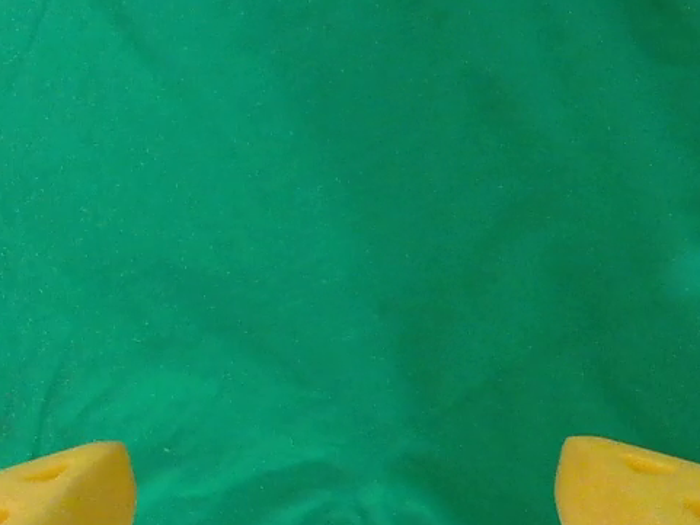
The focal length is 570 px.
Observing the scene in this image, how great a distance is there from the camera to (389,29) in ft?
0.849

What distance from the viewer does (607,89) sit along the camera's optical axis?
21.9 centimetres

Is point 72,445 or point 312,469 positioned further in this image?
point 72,445

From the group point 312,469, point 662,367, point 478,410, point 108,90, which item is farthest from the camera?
point 108,90

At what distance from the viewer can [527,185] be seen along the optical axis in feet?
0.759

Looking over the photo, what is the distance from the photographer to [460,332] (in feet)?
0.795

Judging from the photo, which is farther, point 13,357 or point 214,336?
point 13,357

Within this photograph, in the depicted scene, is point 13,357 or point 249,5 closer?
point 249,5

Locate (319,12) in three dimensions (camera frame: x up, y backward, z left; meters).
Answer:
(0.122, -0.275, 0.015)

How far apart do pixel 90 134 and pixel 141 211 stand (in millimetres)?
67

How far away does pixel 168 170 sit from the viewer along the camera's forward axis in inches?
12.42

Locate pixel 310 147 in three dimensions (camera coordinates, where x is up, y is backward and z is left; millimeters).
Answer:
(56, -276, 19)

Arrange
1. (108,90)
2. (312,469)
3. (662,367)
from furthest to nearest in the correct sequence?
(108,90)
(312,469)
(662,367)

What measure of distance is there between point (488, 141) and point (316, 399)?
140mm

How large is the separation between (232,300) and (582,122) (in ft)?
0.598

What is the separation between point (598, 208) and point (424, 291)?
0.077 m

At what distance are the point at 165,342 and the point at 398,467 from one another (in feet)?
0.471

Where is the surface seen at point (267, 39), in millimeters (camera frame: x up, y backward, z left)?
(113, -288, 42)

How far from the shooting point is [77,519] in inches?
2.99

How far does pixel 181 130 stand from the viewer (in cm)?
31.1

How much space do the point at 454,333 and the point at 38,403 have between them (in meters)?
0.277

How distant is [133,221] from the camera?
327 millimetres

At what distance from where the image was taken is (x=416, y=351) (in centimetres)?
25.0
